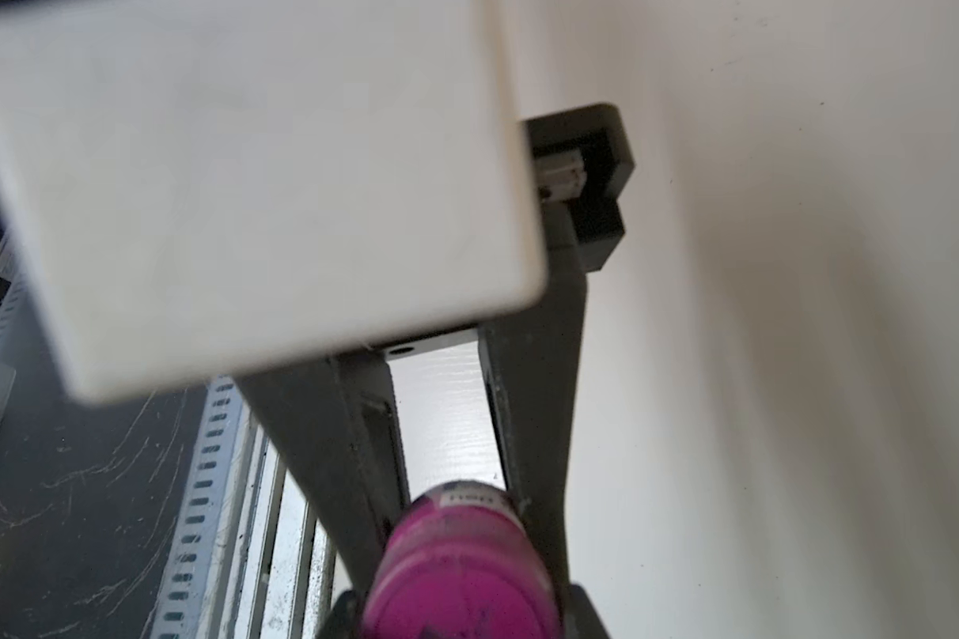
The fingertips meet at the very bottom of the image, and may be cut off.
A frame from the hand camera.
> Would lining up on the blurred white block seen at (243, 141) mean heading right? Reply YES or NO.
NO.
